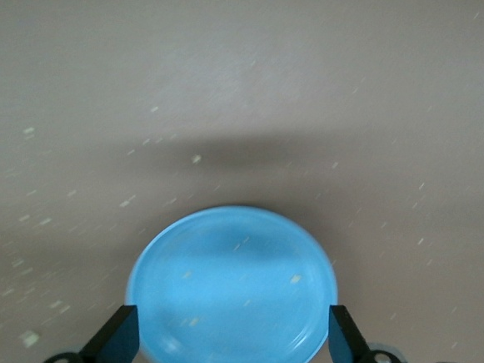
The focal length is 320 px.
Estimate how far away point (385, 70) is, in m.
0.296
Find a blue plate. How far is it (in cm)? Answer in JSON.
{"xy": [232, 289], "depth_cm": 32.6}
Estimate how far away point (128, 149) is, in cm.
29.6
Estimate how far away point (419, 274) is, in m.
0.346
